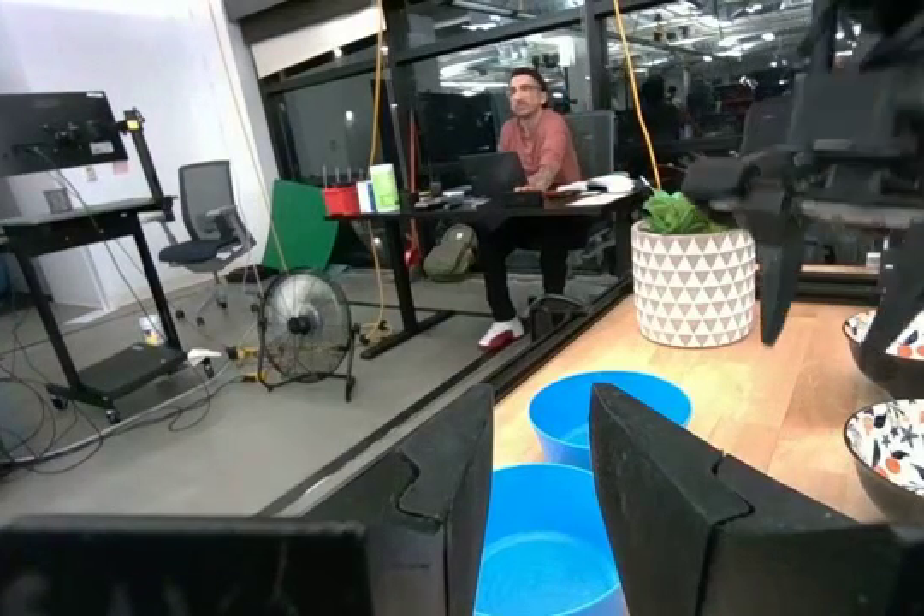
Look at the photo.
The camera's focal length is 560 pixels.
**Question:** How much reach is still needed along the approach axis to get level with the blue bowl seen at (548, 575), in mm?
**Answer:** 159

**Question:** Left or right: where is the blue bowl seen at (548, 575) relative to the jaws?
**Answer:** right

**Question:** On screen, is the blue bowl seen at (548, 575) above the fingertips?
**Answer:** no

